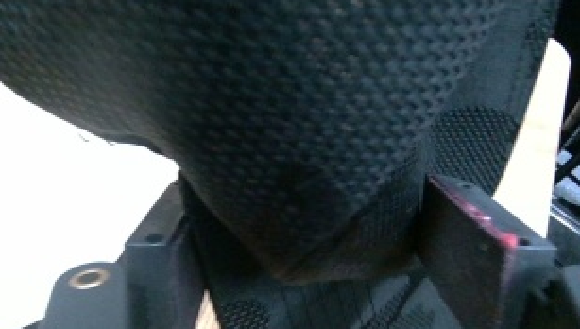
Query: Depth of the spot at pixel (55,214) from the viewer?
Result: 173 mm
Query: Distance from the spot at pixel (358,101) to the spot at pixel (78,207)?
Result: 160 mm
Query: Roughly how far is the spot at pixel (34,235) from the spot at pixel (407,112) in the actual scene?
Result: 166 mm
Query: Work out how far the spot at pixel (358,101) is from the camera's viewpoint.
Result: 61 mm
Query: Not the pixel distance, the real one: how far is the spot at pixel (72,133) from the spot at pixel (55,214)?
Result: 43 mm
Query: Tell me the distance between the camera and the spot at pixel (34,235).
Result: 166 mm
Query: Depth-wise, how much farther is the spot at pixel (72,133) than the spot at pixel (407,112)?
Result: 133 mm
